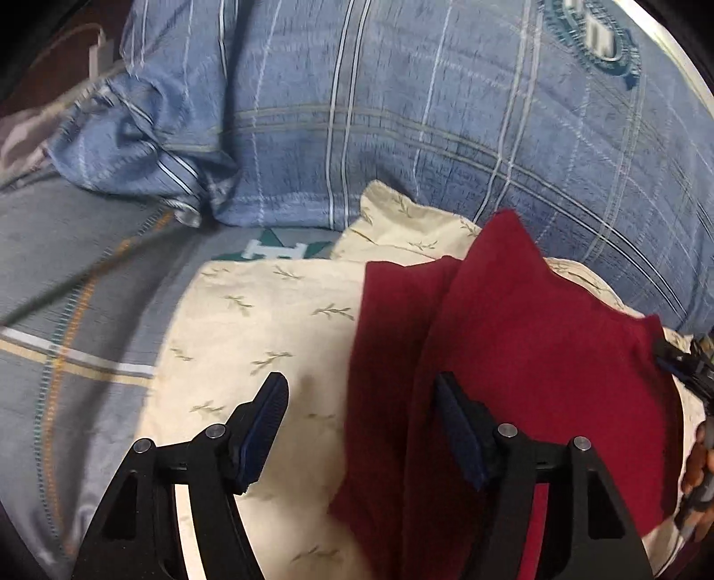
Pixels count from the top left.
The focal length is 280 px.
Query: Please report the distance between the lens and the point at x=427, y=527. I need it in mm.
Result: 86 mm.
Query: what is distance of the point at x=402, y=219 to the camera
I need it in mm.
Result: 240 mm.
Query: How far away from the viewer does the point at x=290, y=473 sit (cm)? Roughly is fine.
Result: 12 cm.
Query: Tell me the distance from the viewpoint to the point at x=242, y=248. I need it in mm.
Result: 244 mm.
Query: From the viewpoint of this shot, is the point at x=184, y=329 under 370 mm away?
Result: Yes.
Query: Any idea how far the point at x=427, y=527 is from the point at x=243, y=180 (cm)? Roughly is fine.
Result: 31 cm.
